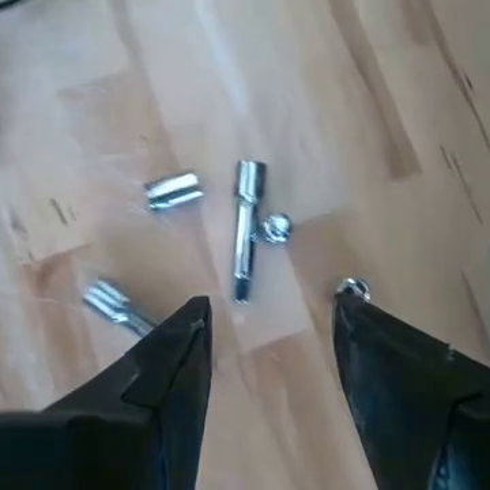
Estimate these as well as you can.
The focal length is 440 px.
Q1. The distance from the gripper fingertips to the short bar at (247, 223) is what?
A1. about 115 mm

